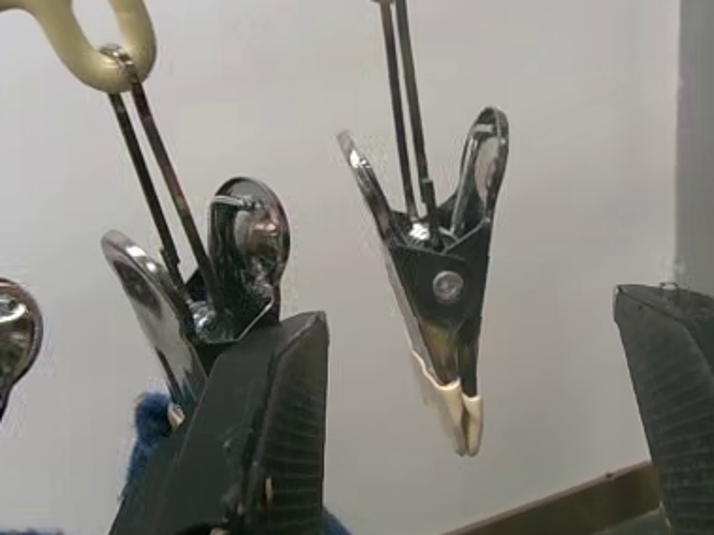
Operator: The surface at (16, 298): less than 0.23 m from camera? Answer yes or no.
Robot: yes
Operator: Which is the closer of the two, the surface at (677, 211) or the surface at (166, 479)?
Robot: The surface at (166, 479) is closest.
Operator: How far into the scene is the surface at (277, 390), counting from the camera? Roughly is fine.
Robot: That's 0.08 m.
